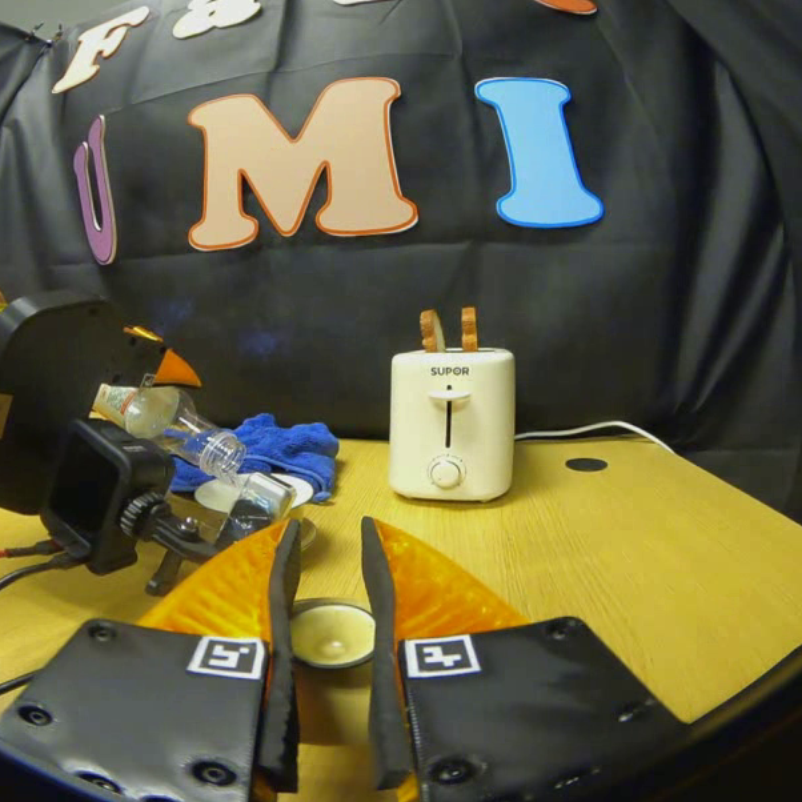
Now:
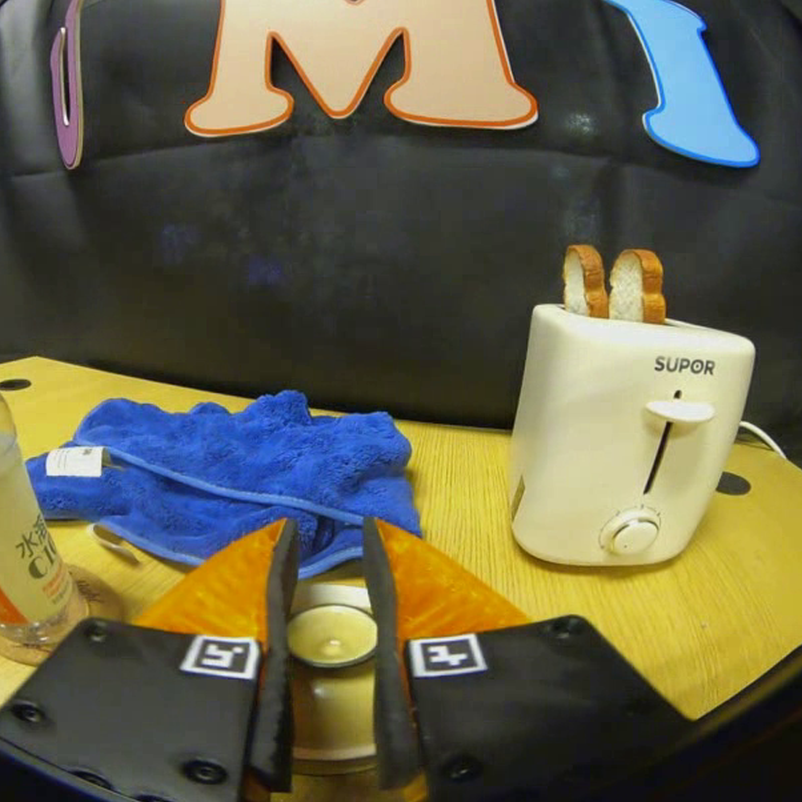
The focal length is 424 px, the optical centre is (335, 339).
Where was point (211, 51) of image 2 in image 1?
[201, 183]
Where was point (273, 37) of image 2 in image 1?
[241, 173]
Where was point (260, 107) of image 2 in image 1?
[237, 229]
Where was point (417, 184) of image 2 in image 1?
[340, 277]
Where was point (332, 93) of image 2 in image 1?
[282, 218]
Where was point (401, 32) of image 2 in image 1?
[325, 164]
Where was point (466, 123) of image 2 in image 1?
[369, 231]
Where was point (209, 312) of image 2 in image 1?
[213, 368]
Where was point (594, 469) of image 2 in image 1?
[417, 434]
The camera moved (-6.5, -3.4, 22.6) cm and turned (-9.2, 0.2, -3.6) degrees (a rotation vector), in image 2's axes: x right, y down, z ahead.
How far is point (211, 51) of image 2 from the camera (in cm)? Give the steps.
Match in image 1: (201, 183)
Lens distortion: too large to triangulate
Depth ~ 38.4 cm
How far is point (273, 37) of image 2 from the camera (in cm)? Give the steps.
Match in image 1: (241, 173)
Lens distortion: too large to triangulate
Depth ~ 36.2 cm
